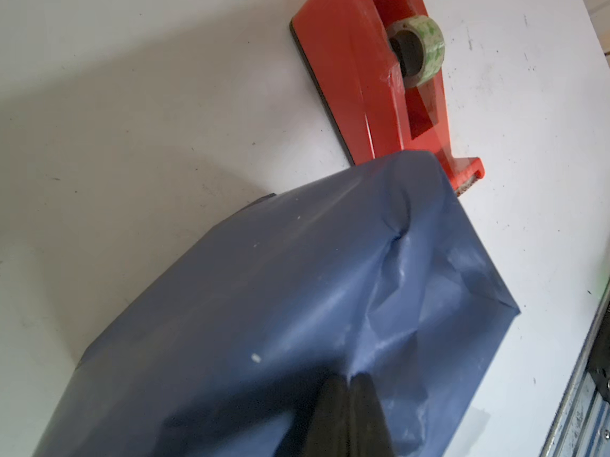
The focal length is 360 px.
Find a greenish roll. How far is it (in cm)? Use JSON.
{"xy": [415, 34], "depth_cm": 20.7}
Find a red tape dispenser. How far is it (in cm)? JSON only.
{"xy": [369, 38], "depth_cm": 20.2}
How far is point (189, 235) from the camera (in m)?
0.195
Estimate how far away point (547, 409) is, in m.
0.354
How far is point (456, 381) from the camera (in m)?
0.105
